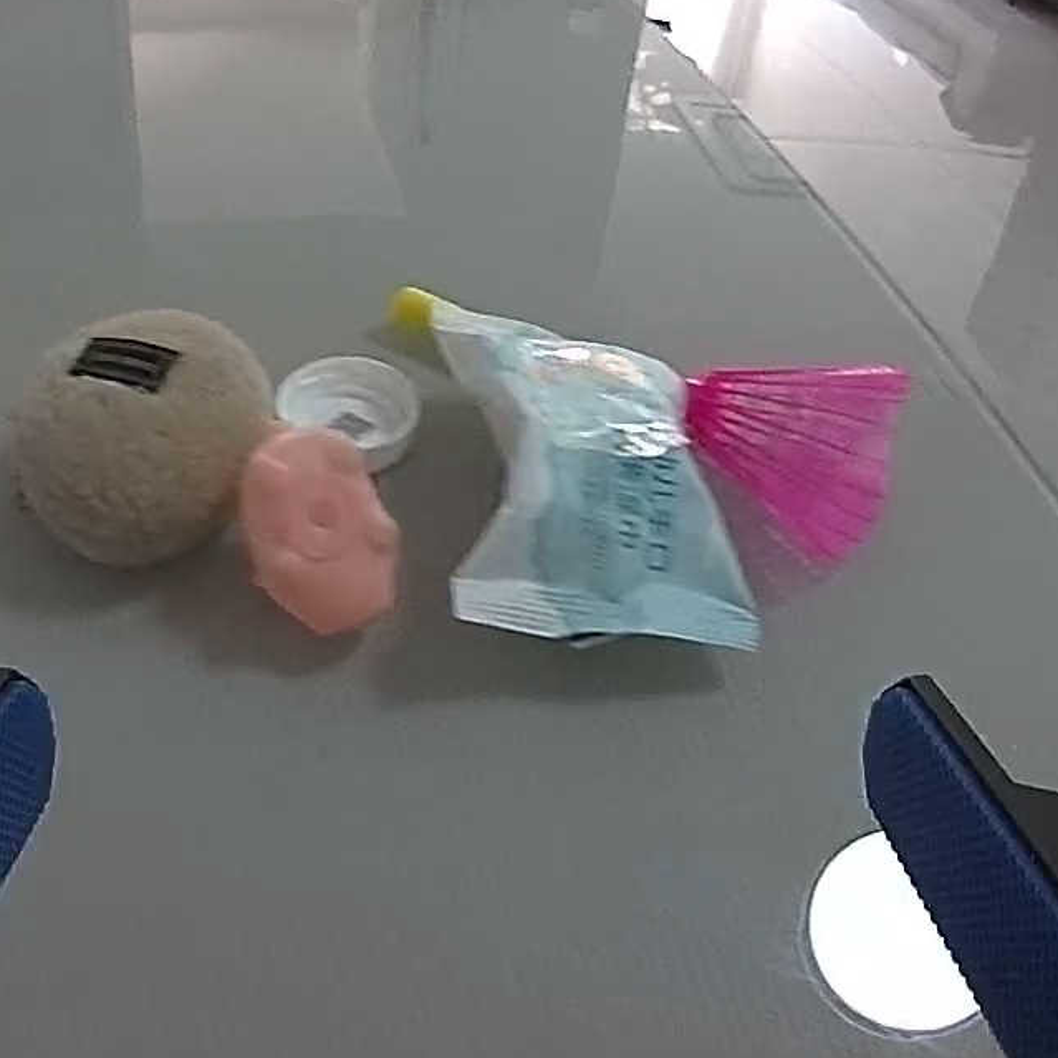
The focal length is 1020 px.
1. If the pink squishy toy and the light-blue wipes packet at <595, 507> swapped places, which one would move rightward in the picture, the pink squishy toy or the light-blue wipes packet at <595, 507>?
the pink squishy toy
2. If the beige ball were stacked directly on top of the light-blue wipes packet at <595, 507>, which way would the beige ball have to shift sideways in the image: left or right?
right
3. To drag the beige ball toward the middle of the image, which side of it do you hold, left or right?
right
